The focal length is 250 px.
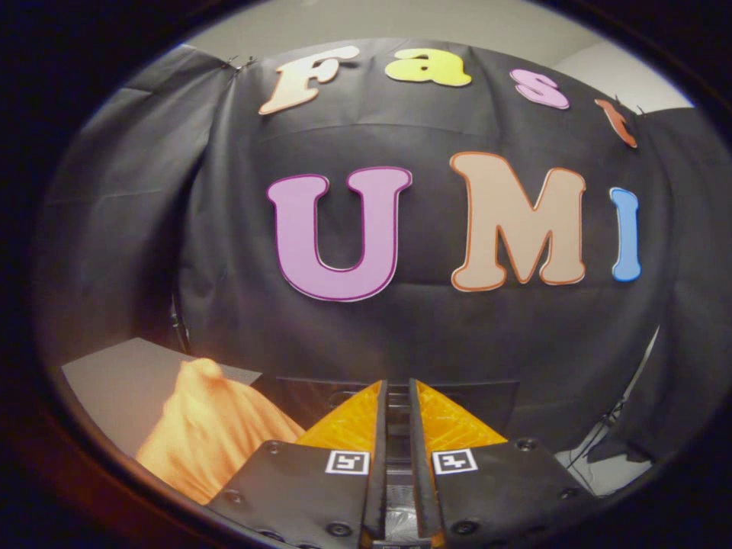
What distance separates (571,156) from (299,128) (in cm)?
63.5

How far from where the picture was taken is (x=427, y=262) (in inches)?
17.58

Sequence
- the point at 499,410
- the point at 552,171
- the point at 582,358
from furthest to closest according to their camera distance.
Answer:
the point at 582,358 > the point at 552,171 > the point at 499,410

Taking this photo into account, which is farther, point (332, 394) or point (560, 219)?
point (560, 219)

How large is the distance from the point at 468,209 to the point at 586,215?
0.305 metres

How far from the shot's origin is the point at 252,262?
0.550 metres

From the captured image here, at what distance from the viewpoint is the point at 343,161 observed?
45.1 cm

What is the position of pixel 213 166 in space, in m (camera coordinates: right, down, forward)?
(-0.411, -0.320, 0.503)

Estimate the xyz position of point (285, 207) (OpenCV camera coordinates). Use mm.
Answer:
(-174, -163, 495)

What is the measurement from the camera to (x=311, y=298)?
527 millimetres

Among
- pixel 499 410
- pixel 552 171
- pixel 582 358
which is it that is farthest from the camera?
pixel 582 358

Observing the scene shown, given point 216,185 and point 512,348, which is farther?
point 216,185

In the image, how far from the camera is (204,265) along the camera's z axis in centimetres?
54.3

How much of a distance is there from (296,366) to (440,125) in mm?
708

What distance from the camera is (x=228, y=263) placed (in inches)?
21.95

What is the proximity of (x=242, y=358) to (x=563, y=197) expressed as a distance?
35.19 inches

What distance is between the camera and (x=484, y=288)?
418 mm

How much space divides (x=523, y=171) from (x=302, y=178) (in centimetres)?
45.1

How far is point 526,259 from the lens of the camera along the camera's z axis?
405 millimetres

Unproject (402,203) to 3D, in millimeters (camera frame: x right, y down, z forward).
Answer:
(64, -150, 435)

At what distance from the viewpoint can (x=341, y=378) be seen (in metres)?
0.543

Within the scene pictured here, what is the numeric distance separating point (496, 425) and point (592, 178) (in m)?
0.639
